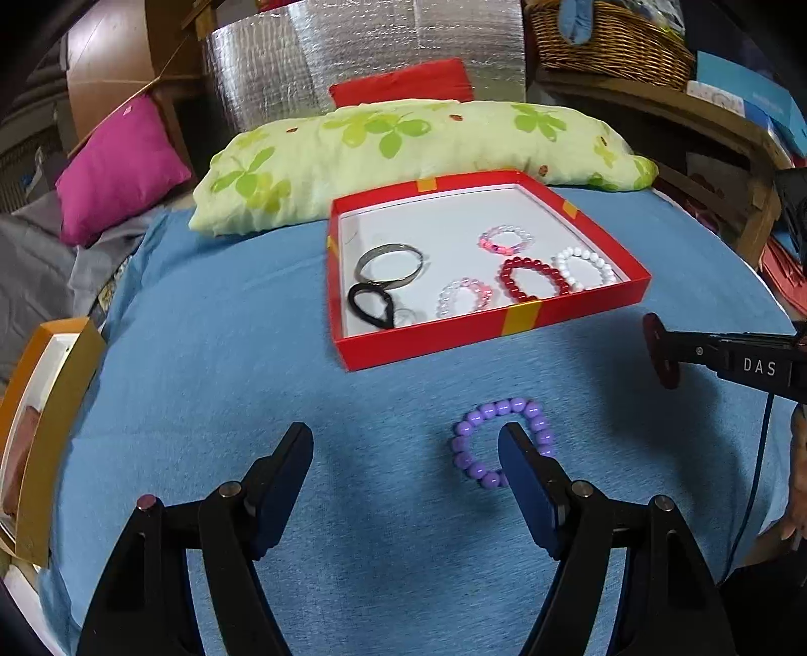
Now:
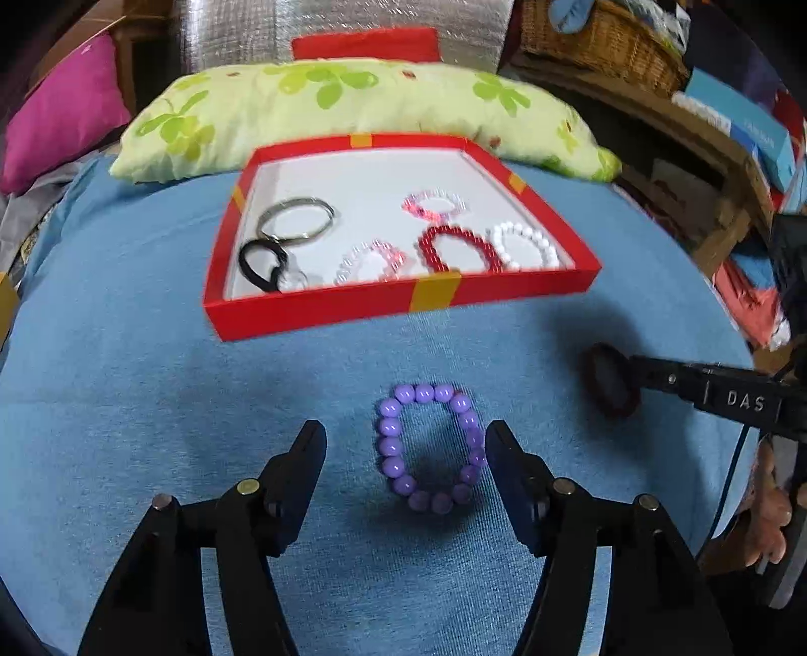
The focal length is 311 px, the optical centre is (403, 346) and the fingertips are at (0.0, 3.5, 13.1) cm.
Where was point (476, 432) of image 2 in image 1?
[546, 433]
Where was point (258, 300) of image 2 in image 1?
[380, 335]
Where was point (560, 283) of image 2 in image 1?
[617, 296]
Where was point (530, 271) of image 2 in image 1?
[593, 289]
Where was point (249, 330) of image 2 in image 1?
[373, 360]
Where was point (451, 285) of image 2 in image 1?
[534, 310]
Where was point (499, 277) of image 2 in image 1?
[568, 298]
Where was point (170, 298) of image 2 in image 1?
[284, 337]
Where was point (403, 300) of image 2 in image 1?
[496, 326]
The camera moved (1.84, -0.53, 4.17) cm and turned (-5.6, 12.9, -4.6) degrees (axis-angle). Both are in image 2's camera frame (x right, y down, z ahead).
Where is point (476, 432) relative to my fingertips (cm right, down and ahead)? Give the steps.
Same point in image 1: (546, 433)
Lens distortion: too large to triangulate
Depth by eye ≈ 14.1 cm
Right of the camera ≈ 3.5 cm
Down from the camera ≈ 4.1 cm
Offset = (right, down, depth) - fingertips = (3.5, 4.1, 14.1) - (0.0, 3.5, 13.1) = (3.5, 0.6, 1.0) cm
Would the fingertips close on that exact spot? maybe
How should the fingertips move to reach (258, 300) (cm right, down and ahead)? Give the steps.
Same point in image 1: (380, 335)
Lens distortion: too large to triangulate
Depth by eye ≈ 14.1 cm
Right of the camera ≈ -7.2 cm
Down from the camera ≈ -2.3 cm
Offset = (right, down, depth) - fingertips = (-7.2, -2.3, 14.1) - (0.0, 3.5, 13.1) = (-7.2, -5.8, 1.0) cm
Would the fingertips close on that exact spot? no
